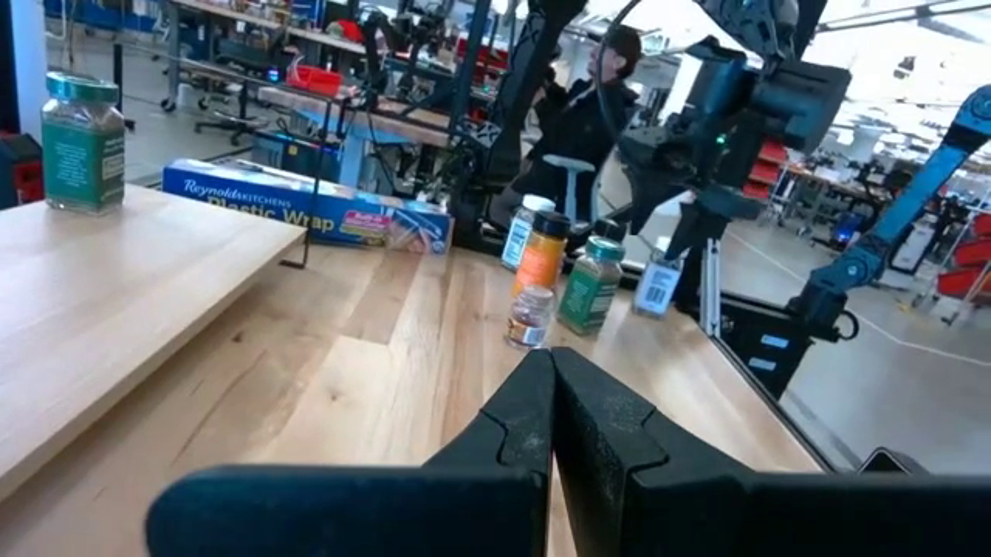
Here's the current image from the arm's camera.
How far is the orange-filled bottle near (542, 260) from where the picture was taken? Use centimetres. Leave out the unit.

60.6

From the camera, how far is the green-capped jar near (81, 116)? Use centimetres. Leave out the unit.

38.8

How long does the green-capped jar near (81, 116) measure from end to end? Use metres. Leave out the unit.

0.106

